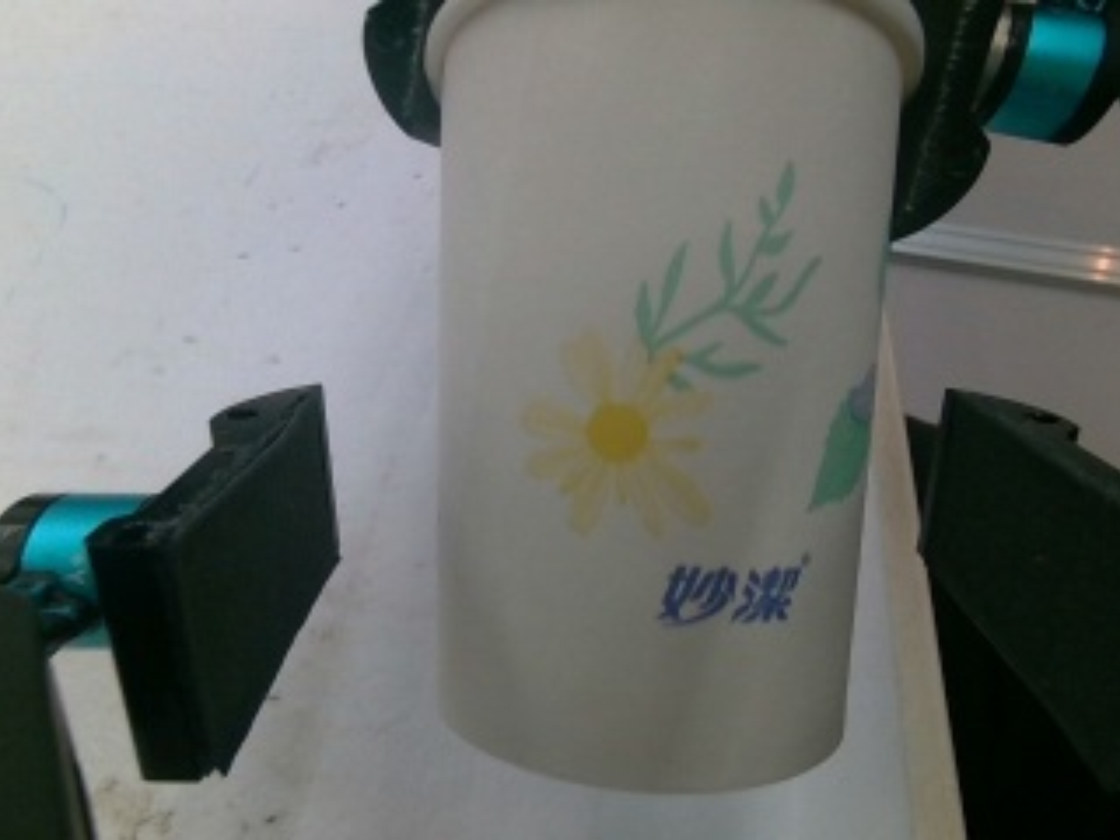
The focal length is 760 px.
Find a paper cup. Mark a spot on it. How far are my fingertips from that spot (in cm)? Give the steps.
Where the fingertips would meet: at (624, 469), depth ≈ 11.4 cm
Paper cup: at (670, 127), depth ≈ 7.3 cm
Forward = object depth - fingertip depth = 7.3 - 11.4 = -4.1 cm
Right of the fingertips ≈ 0.1 cm
Down from the fingertips ≈ -3.5 cm
Total distance = sqrt(forward^2 + right^2 + down^2) = sqrt((-4.1)^2 + 0.1^2 + (-3.5)^2) = 5.4 cm
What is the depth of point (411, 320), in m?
0.262
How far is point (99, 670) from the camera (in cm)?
19.3
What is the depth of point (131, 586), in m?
0.066
